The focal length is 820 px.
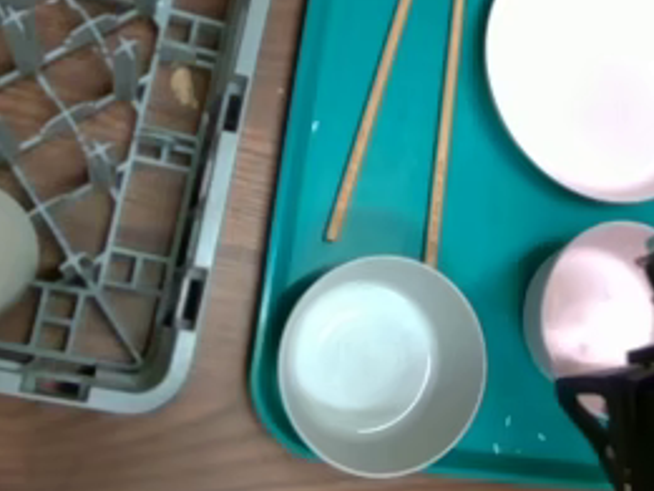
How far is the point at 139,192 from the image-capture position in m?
0.470

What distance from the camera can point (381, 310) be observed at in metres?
0.498

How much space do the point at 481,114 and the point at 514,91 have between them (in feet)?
0.086

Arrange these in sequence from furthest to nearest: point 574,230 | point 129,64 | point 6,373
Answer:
point 574,230 → point 129,64 → point 6,373

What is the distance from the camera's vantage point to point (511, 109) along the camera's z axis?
1.727 ft

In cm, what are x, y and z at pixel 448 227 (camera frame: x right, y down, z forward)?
(7.8, -1.2, 52.1)

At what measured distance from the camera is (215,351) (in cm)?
48.3

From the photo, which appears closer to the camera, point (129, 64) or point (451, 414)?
point (129, 64)

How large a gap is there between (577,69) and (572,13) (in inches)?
1.54

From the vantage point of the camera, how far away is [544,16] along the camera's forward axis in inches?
21.37

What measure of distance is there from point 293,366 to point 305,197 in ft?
0.331

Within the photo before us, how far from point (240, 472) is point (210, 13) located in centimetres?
27.0

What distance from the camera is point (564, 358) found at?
0.514 meters

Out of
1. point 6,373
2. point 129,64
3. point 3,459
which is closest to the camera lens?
point 6,373

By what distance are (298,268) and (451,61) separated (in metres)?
0.169

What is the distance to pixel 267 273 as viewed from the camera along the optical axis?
1.570 feet

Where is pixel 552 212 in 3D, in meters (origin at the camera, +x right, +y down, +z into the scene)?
(0.151, -0.022, 0.540)

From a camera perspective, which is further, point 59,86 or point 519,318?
point 519,318

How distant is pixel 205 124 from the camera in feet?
1.556

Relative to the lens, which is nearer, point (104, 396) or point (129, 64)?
point (104, 396)

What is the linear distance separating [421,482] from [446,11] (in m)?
0.301

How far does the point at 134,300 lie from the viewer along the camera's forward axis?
18.32 inches

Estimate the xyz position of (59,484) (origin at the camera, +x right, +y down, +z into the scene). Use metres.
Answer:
(-0.145, 0.129, 0.458)
